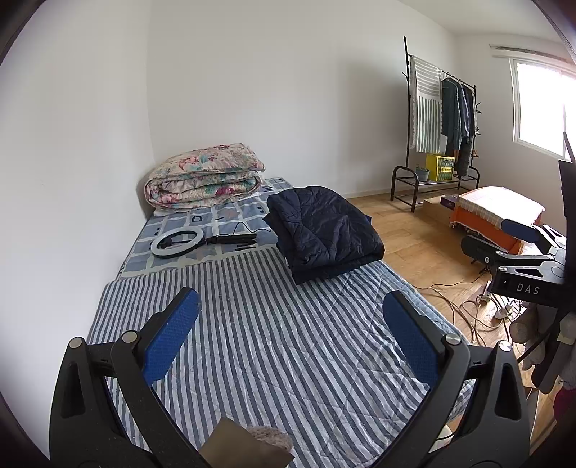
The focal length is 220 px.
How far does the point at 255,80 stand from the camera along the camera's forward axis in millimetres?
1566

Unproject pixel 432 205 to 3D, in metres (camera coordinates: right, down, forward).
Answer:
(1.411, -0.224, 1.818)

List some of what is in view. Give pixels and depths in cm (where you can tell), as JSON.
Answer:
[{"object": "blue-and-white striped quilt", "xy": [273, 345], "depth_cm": 45.4}, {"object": "clothes rack", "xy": [443, 122], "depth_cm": 184.7}, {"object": "orange covered box", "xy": [496, 215]}, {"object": "folded floral duvet", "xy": [205, 177], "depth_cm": 123.2}, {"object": "dark navy quilted garment", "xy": [323, 233], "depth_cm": 67.5}, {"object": "ring light", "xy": [178, 243]}]

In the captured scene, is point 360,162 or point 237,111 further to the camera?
point 360,162

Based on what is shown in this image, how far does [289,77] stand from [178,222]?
5.019 feet

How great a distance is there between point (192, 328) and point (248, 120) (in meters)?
1.683

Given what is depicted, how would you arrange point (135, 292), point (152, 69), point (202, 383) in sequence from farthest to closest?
point (152, 69), point (135, 292), point (202, 383)

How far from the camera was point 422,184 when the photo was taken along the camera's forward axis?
1.992m

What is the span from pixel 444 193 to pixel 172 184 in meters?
2.867

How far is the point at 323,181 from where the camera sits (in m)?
2.137

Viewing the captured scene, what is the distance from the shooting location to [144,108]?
125.0 cm

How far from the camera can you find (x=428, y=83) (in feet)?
5.245

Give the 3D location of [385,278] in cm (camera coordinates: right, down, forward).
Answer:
(31.3, 15.9, 64.9)

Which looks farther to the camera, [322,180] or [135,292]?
[322,180]

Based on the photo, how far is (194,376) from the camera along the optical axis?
0.364 m

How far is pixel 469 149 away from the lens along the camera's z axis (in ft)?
6.100

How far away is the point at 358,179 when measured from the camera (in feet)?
7.424

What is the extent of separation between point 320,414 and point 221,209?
1161 millimetres
